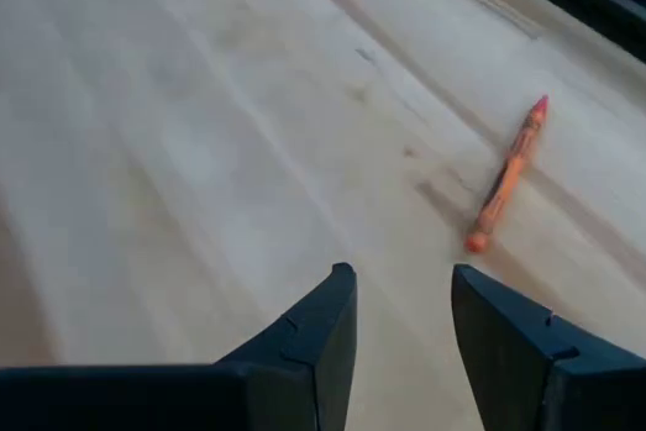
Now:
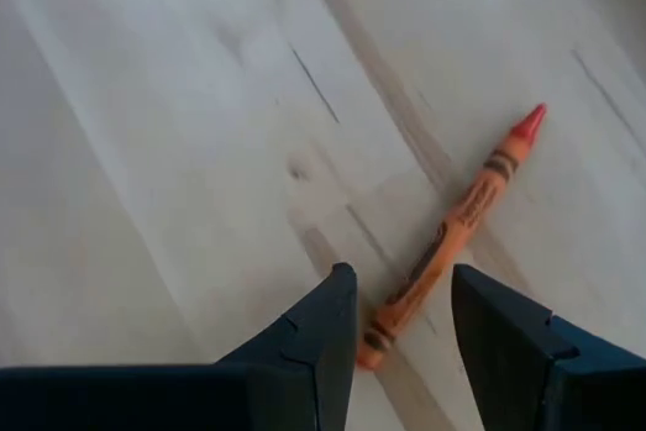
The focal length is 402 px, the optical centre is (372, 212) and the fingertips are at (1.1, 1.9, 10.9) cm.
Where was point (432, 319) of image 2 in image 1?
[515, 218]
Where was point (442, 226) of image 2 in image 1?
[505, 161]
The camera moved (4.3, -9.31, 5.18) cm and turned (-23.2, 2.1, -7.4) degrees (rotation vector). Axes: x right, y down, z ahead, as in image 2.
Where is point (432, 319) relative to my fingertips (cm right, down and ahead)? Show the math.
Same point in image 1: (515, 218)
Lens distortion: small
Corrected for the turn = (515, 218) rotated by (23.2, -2.1, 7.4) degrees = (517, 68)
Parallax in y = 68 − 319 = -251 px
Pixels from centre = 68 − 212 = -144 px
Depth = (focal length × move down − pixels from centre × move ahead) ÷ parallax = (402 × (-9.31) − (-144) × 5.18) ÷ (-251) = (-3742.62 − (-745.92)) ÷ (-251) = -2996.7 ÷ (-251) = 11.9 cm
Right of the camera = (x − centre x) × depth ÷ focal length = (432 − 372) × 11.9 ÷ 402 = 1.8 cm
Down from the camera = (y − centre y) × depth ÷ focal length = (319 − 212) × 11.9 ÷ 402 = 3.2 cm
From the fingertips = (right, down, depth) − fingertips = (1.8, 3.2, 11.9) − (1.1, 1.9, 10.9) = (0.7, 1.3, 1.0) cm
Would the fingertips close on that exact spot? maybe
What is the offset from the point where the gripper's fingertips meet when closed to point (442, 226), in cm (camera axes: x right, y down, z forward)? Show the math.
Same point in image 1: (505, 161)
Lens distortion: small
Corrected for the turn = (505, 161) rotated by (23.2, -2.1, 7.4) degrees = (523, -1)
Parallax in y = -1 − 226 = -227 px
Pixels from centre = -1 − 212 = -213 px
Depth = (focal length × move down − pixels from centre × move ahead) ÷ parallax = (402 × (-9.31) − (-213) × 5.18) ÷ (-227) = (-3742.62 − (-1103.34)) ÷ (-227) = -2639.28 ÷ (-227) = 11.6 cm
Right of the camera = (x − centre x) × depth ÷ focal length = (442 − 372) × 11.6 ÷ 402 = 2.0 cm
Down from the camera = (y − centre y) × depth ÷ focal length = (226 − 212) × 11.6 ÷ 402 = 0.4 cm
From the fingertips = (right, down, depth) − fingertips = (2.0, 0.4, 11.6) − (1.1, 1.9, 10.9) = (0.9, -1.5, 0.7) cm
Would the fingertips close on that exact spot? maybe
